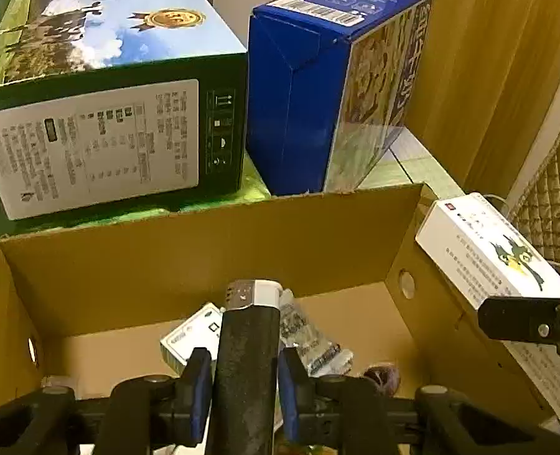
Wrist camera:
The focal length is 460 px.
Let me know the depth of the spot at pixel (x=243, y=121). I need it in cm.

About 33 cm.

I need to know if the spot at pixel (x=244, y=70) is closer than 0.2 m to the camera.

No

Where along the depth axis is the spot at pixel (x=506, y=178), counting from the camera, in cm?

Roughly 100 cm.

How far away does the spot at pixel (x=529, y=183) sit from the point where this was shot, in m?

Approximately 0.90 m.

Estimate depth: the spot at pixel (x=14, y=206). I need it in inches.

Estimated at 12 in.

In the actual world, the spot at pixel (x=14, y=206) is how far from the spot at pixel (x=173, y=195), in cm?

The distance is about 12 cm.

